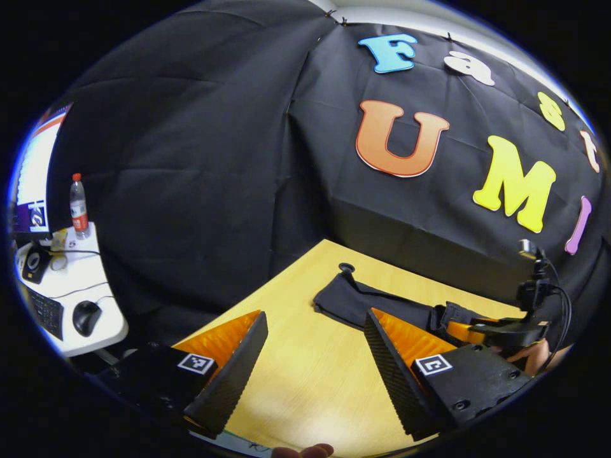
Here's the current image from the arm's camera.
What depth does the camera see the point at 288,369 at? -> It's about 24.6 centimeters away.
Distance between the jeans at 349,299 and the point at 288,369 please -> Roughly 25.0 centimeters.
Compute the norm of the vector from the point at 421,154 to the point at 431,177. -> They're about 9.2 centimeters apart.
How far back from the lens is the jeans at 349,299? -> Estimated at 44.9 centimeters.
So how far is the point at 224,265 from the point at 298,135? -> 65.1 centimeters or so.
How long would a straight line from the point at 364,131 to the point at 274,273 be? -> It's about 77.5 centimeters.
